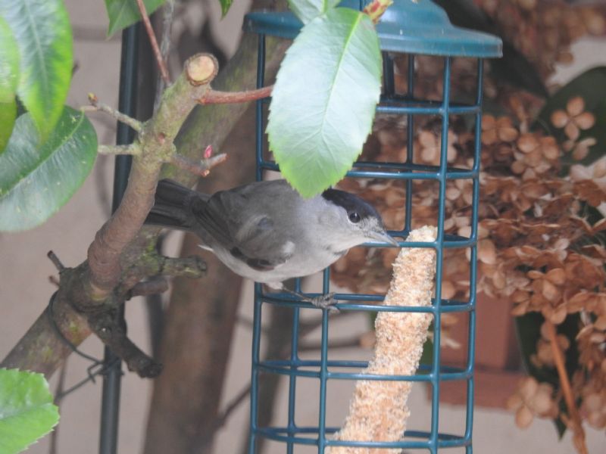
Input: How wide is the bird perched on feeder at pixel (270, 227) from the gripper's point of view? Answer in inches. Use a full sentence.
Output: The span of the bird perched on feeder at pixel (270, 227) from edge to edge is 2.3 inches.
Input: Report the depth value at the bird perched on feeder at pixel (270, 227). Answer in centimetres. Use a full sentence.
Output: The bird perched on feeder at pixel (270, 227) lies at roughly 85.3 centimetres from the camera.
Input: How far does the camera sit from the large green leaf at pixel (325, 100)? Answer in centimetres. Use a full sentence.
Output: Seen from the camera, the large green leaf at pixel (325, 100) lies at a depth of 57.3 centimetres.
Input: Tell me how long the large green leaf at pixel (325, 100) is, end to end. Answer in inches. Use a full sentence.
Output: The estimate for the length of the large green leaf at pixel (325, 100) is 2.9 inches.
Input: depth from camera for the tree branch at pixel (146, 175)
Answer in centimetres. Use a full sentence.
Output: From the lens, the tree branch at pixel (146, 175) is about 63.0 centimetres away.
